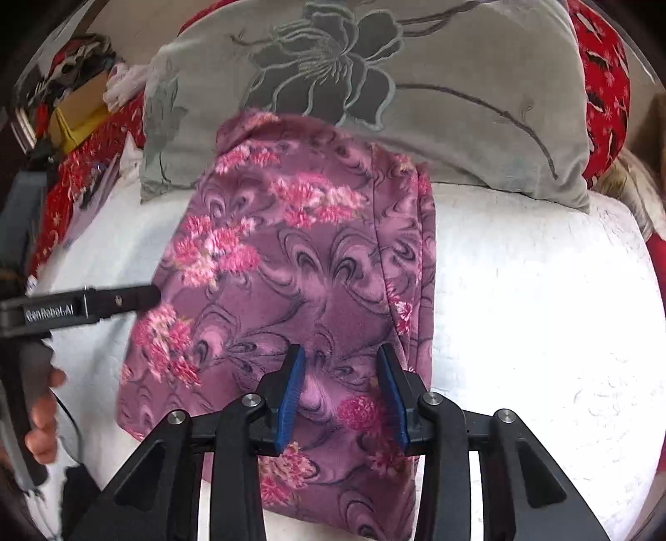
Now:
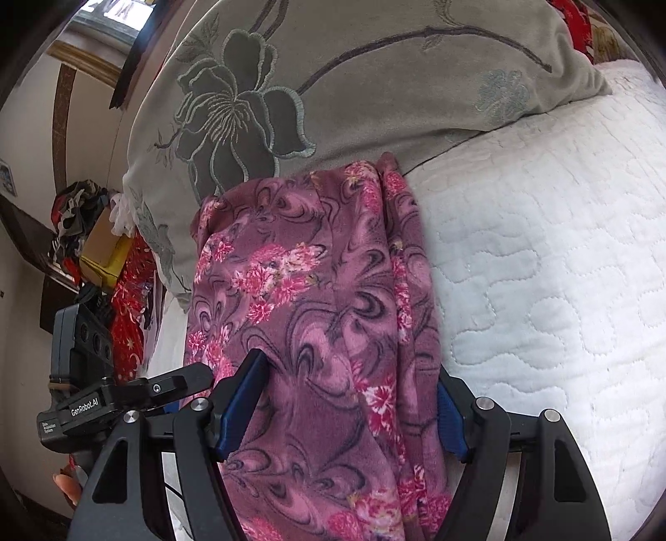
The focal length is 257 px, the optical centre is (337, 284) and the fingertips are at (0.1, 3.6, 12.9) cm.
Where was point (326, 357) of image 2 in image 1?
[367, 272]
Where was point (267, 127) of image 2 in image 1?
[355, 90]
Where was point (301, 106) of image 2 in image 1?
[392, 96]
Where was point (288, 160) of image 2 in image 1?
[354, 123]
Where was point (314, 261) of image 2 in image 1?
[360, 204]
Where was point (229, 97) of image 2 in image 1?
[340, 48]
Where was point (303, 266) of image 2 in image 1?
[350, 203]
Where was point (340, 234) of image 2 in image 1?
[380, 196]
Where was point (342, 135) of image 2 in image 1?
[405, 133]
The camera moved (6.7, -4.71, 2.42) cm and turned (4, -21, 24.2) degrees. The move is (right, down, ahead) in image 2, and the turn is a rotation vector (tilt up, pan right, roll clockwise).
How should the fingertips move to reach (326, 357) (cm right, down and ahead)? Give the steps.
Match in image 1: (367, 272)
Lens distortion: small
With the camera's turn undone = (367, 272) rotated by (-4, 21, -24.2) degrees = (463, 255)
Parallax in x = 463 - 326 = 137 px
Pixels from centre = 463 - 337 = 126 px
Depth = (focal length * move right - pixels from centre * move ahead) / parallax = (257 * 6.7 - 126 * 2.42) / 137 = (1721.9 - 304.92) / 137 = 1416.98 / 137 = 10.3 cm
Right of the camera: about -0.4 cm
Down from the camera: about 3.1 cm
From the fingertips = (right, down, depth) - fingertips = (-0.4, 3.1, 10.3) - (0.1, 3.6, 12.9) = (-0.5, -0.5, -2.6) cm
Between the fingers? maybe
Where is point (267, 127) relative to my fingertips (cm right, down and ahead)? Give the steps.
Match in image 1: (355, 90)
Lens distortion: large, but it has little effect on this depth
With the camera's turn undone = (355, 90) rotated by (-4, 21, -24.2) degrees = (369, 100)
Parallax in x = 369 - 267 = 102 px
Pixels from centre = 369 - 337 = 32 px
Depth = (focal length * move right - pixels from centre * move ahead) / parallax = (257 * 6.7 - 32 * 2.42) / 102 = (1721.9 - 77.44) / 102 = 1644.46 / 102 = 16.1 cm
Right of the camera: about -5.2 cm
Down from the camera: about -11.8 cm
From the fingertips = (right, down, depth) - fingertips = (-5.2, -11.8, 16.1) - (0.1, 3.6, 12.9) = (-5.3, -15.4, 3.2) cm
Between the fingers? no
